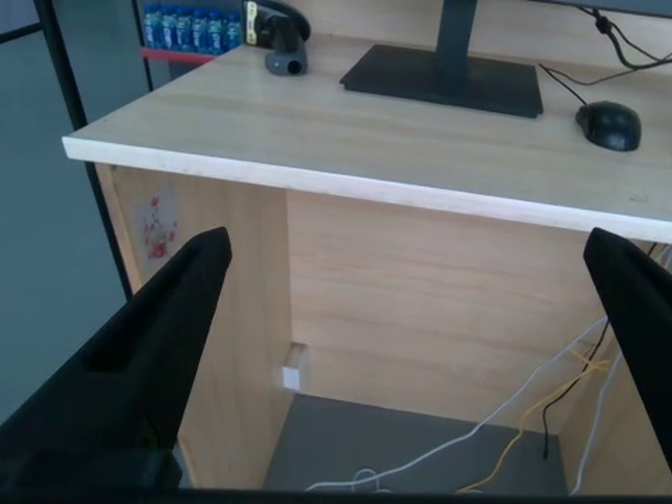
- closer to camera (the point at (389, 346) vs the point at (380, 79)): the point at (380, 79)
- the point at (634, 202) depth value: 34.4 centimetres
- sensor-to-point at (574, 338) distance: 97.8 centimetres
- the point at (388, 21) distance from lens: 70.7 centimetres
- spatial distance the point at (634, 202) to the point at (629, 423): 71.7 centimetres
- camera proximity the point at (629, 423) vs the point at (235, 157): the point at (235, 157)
